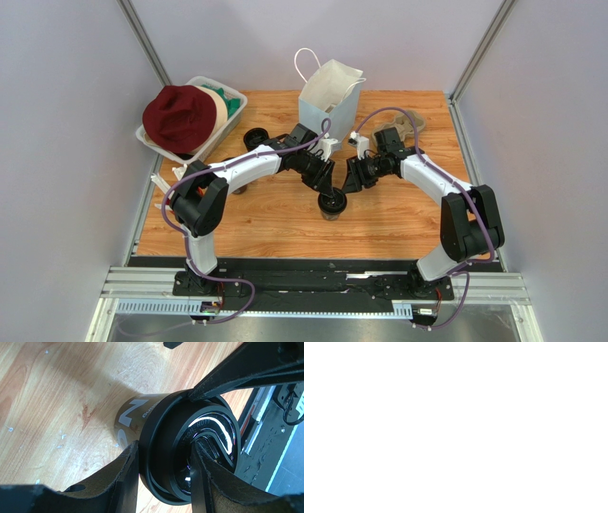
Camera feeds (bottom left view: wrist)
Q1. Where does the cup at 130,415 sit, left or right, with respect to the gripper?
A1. Left

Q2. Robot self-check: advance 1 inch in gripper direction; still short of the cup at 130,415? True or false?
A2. True

